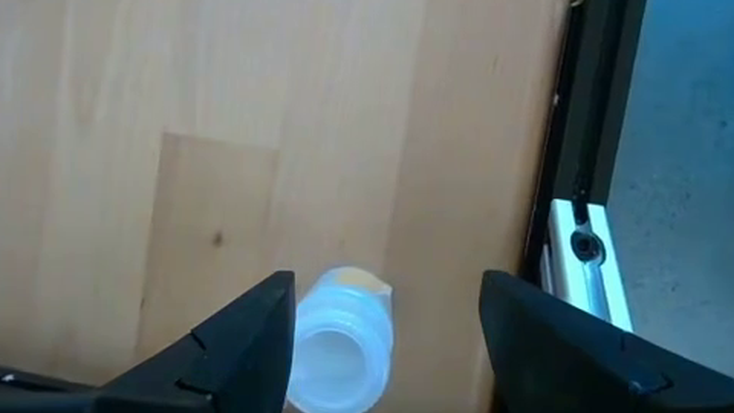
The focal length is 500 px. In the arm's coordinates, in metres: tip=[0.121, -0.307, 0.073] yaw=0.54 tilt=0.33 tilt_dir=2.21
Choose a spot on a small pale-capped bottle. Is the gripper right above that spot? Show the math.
Small pale-capped bottle: at (338, 355)
Where the gripper would land: (375, 255)
Gap right in the image ≈ -0.012 m
Gap up in the image ≈ -0.020 m
Image right, in the arm's axes = (cos(yaw), sin(yaw)) = (cos(0.54), sin(0.54)) = (0.858, 0.514)
Image up, in the arm's axes = (-sin(yaw), cos(yaw)) = (-0.514, 0.858)
Move = gap right · image right + gap up · image up = -0.012 · (0.858, 0.514) + (-0.020) · (-0.514, 0.858) = (0.000, -0.023) m
Goal = tip + move = (0.121, -0.307) + (0.000, -0.023) = (0.121, -0.330) m
Length of the move = √(0.000² + (-0.023)²) = 0.023 m
Lined up (within 0.02 m)? 0.023 ≥ 0.02, so no
